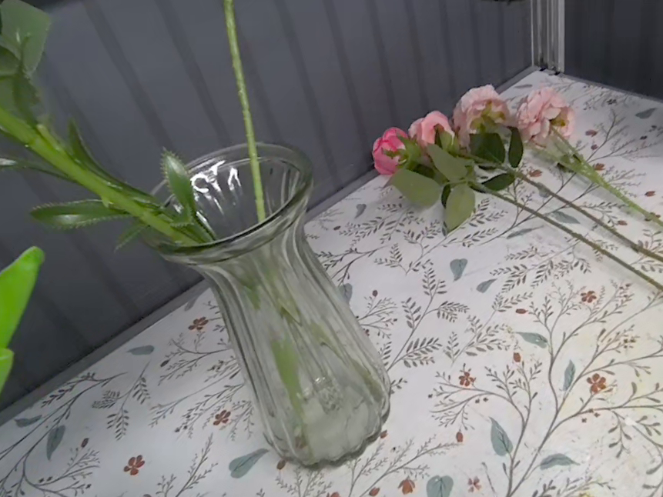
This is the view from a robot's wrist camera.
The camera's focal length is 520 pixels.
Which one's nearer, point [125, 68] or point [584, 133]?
Point [125, 68].

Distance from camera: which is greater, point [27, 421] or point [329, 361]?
Point [27, 421] is the farther one.

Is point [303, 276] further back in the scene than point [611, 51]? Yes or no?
No.

